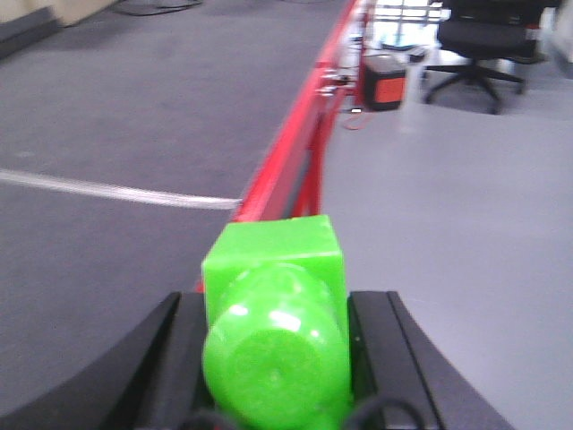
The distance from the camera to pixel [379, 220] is 72.5 inches.
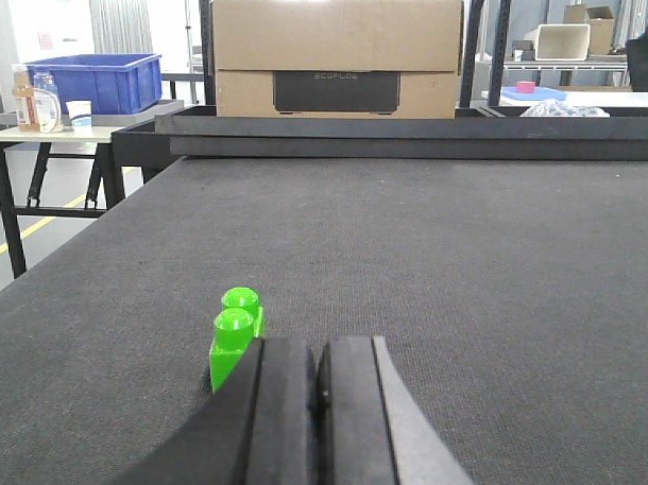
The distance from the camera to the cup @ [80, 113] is 54.0 inches.
